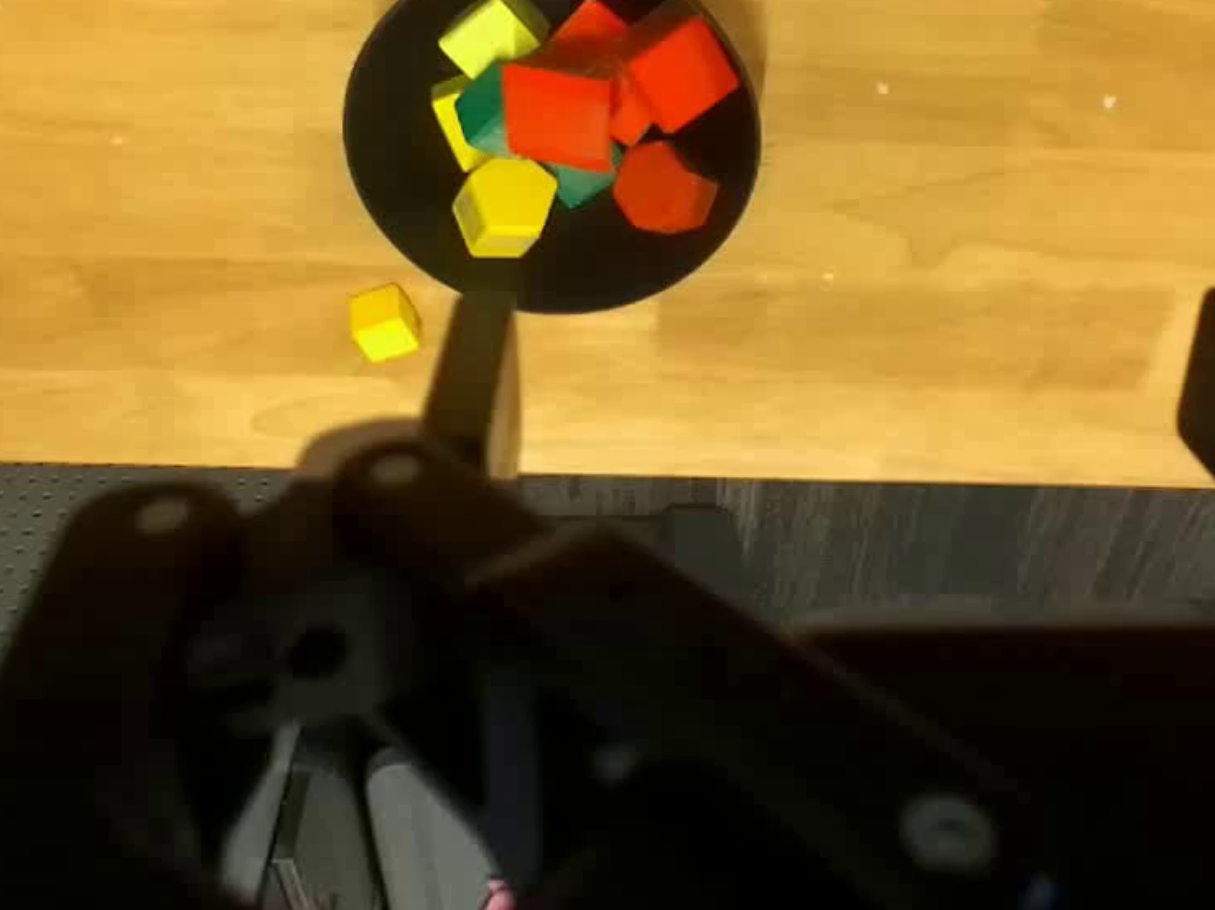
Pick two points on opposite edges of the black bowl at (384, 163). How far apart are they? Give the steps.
Actual size ≈ 17.6 cm
Opposite edges: (343, 131), (761, 131)
Size in pixels = 761 − 343 = 418 px
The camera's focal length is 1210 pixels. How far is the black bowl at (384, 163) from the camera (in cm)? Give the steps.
Distance = focal length × actual size / size in pixels = 1210 × 17.6 / 418 = 50.9 cm
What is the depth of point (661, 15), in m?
0.50
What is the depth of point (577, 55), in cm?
50.1
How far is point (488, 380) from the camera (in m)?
0.13
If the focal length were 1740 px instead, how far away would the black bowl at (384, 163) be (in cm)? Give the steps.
Distance = focal length × actual size / size in pixels = 1740 × 17.6 / 418 = 73.3 cm
